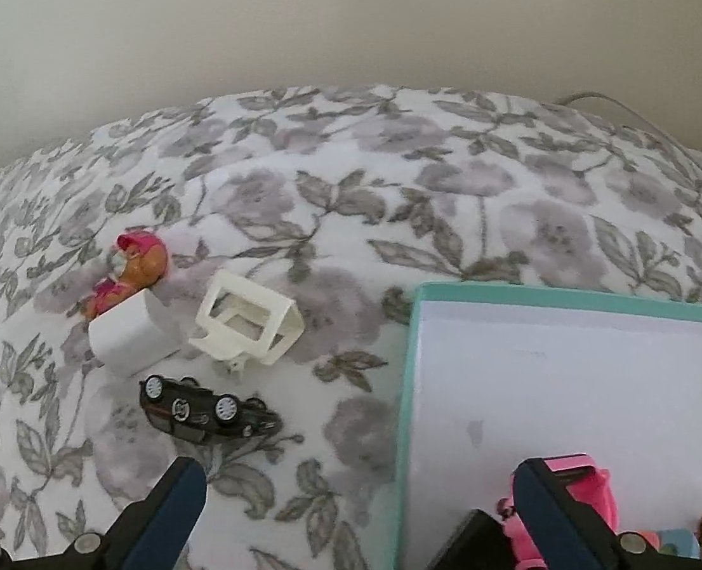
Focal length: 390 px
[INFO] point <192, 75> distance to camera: 41.6 cm
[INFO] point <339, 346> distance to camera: 20.5 cm
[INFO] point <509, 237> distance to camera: 23.4 cm
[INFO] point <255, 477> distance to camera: 16.9 cm
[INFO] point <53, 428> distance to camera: 19.5 cm
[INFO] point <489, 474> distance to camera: 15.4 cm
